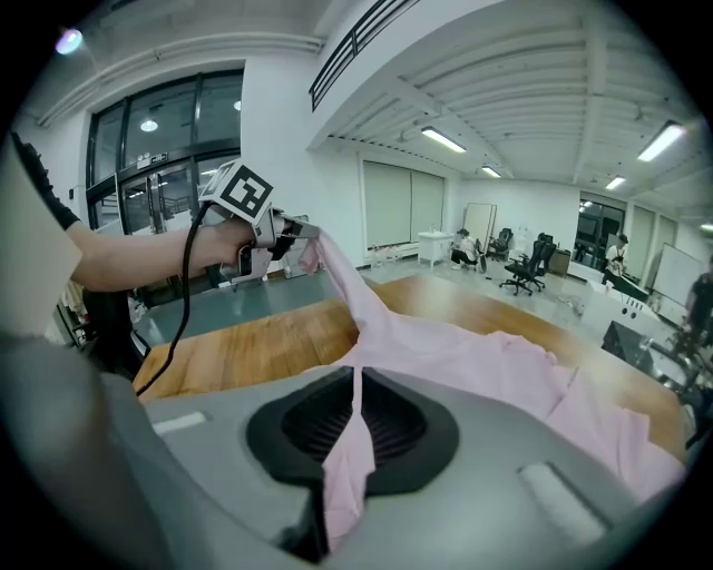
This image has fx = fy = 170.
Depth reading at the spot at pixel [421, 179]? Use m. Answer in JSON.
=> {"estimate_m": 4.38}
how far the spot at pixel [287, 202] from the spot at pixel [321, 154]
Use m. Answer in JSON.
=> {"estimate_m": 1.17}
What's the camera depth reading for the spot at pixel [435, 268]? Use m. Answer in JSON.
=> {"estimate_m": 3.82}
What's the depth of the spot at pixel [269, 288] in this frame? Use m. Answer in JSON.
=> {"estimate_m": 2.63}
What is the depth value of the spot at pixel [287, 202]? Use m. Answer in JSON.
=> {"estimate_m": 2.77}
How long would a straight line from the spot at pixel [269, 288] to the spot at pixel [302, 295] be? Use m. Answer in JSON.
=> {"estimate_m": 0.74}
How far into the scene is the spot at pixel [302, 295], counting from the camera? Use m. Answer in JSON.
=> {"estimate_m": 2.37}
